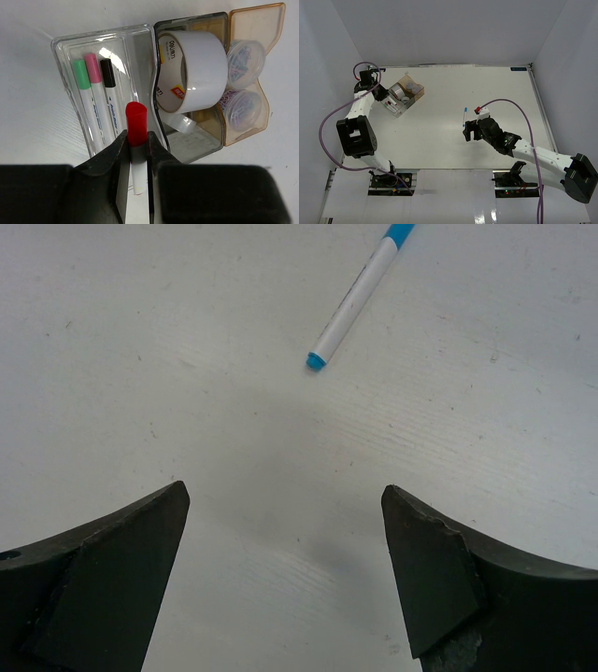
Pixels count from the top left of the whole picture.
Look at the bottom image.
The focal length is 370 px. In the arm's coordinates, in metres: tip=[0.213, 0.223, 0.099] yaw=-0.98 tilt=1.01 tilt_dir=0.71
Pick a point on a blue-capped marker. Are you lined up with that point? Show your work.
Blue-capped marker: at (360, 298)
Where the gripper would land, going straight down: (314, 495)
Gap right in the picture ≈ 0.030 m
Gap up in the picture ≈ 0.122 m
Picture right, in the arm's axes = (cos(yaw), sin(yaw)) = (cos(-0.98), sin(-0.98)) = (0.557, -0.830)
Picture up, in the arm's axes = (-sin(yaw), cos(yaw)) = (0.830, 0.557)
Move = gap right · picture right + gap up · picture up = 0.030 · (0.557, -0.830) + 0.122 · (0.830, 0.557) = (0.118, 0.043) m
Target = tip + move = (0.213, 0.223) + (0.118, 0.043) = (0.331, 0.266) m
Length of the move = √(0.118² + 0.043²) = 0.126 m
Lined up (within 0.02 m)? 0.126 ≥ 0.02, so no
